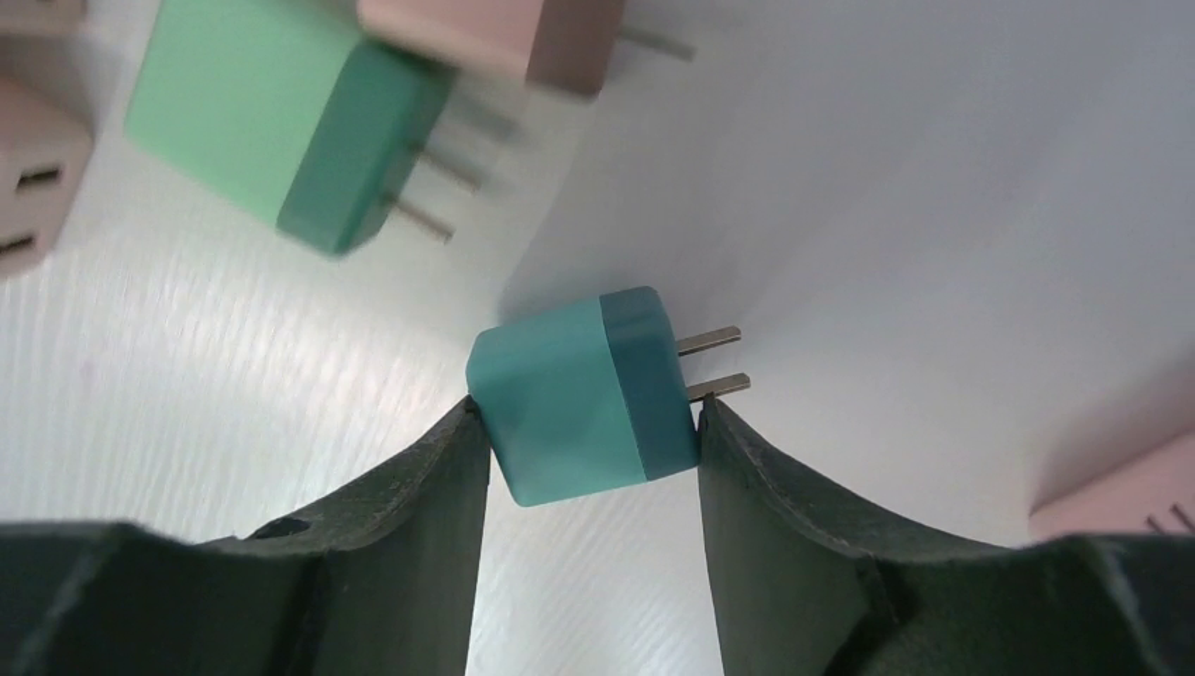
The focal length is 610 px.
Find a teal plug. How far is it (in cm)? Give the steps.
Position in the image: (578, 390)
Opposite edges: (587, 300), (639, 484)
Span in pixels = sqrt((639 - 587)^2 + (484 - 300)^2) = 191 px
Actual span ≈ 4.4 cm
Depth = focal length * actual span / span in pixels = 610 * 4.4 / 191 = 14.1 cm
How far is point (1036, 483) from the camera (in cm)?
18.2
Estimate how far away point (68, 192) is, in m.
0.136
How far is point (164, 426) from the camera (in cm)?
16.4
